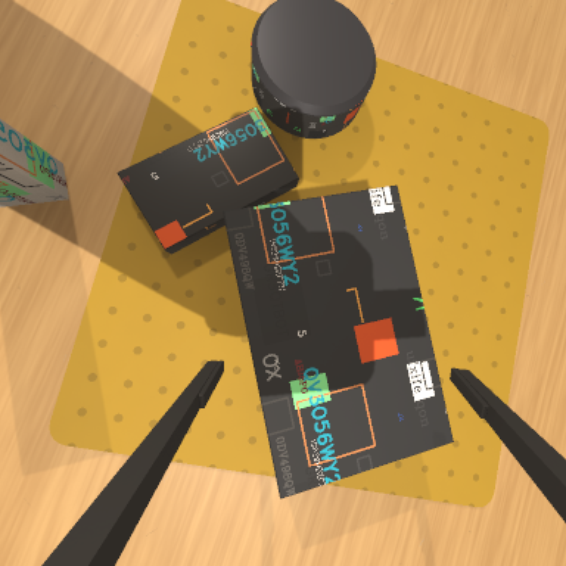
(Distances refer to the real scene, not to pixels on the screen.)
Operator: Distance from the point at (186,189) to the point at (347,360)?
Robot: approximately 0.15 m
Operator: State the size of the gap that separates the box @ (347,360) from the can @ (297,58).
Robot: approximately 0.06 m
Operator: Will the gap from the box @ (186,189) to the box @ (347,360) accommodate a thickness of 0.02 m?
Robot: no
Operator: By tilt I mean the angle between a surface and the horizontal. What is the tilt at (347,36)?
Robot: approximately 0°
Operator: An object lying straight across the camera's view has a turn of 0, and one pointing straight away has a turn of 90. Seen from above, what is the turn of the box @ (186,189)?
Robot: approximately 31°
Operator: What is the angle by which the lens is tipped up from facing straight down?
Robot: approximately 6°
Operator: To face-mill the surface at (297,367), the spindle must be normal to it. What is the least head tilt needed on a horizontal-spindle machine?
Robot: approximately 90°
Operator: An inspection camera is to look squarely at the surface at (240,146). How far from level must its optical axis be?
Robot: approximately 90°
